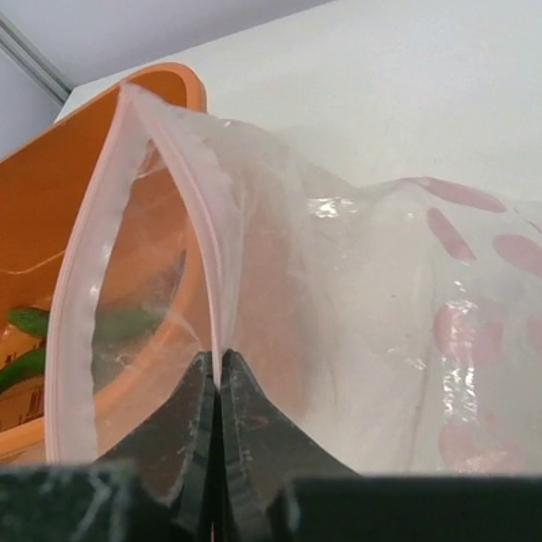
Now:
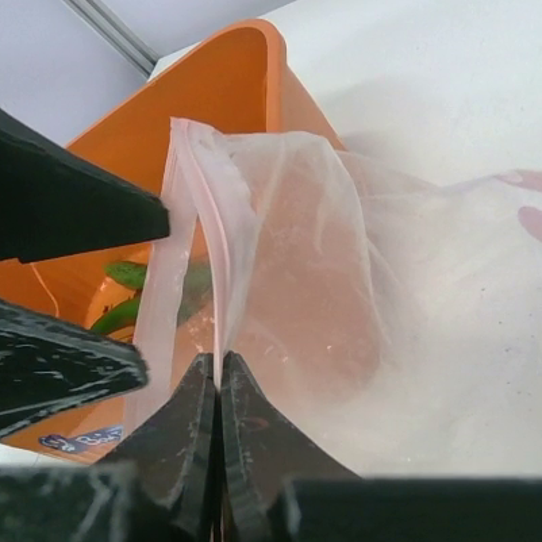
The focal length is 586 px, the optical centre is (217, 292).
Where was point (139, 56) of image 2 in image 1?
[52, 82]
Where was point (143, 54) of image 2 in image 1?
[57, 81]
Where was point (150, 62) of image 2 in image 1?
[64, 90]
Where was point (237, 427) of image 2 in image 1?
on the gripper
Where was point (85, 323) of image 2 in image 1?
out of view
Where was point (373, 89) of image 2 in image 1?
[289, 138]
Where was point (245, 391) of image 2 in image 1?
on the gripper
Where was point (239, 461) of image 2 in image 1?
on the gripper
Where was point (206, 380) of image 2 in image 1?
on the gripper
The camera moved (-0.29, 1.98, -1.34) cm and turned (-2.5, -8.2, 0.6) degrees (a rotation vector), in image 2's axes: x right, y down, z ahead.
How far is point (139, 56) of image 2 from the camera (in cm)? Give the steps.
In image 1: (52, 82)
Lens distortion: small
With the camera's turn undone = (52, 82) rotated by (2.5, 8.2, -0.6) degrees = (135, 61)
Parallax in y = 61 - 56 = 5 px, too small to triangulate
Depth by eye ≈ 106.6 cm
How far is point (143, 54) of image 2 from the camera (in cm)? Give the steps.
In image 1: (57, 81)
Lens distortion: small
With the camera's turn undone = (57, 81) rotated by (2.5, 8.2, -0.6) degrees = (140, 59)
Parallax in y = 59 - 54 = 5 px, too small to triangulate
Depth by eye ≈ 106.7 cm
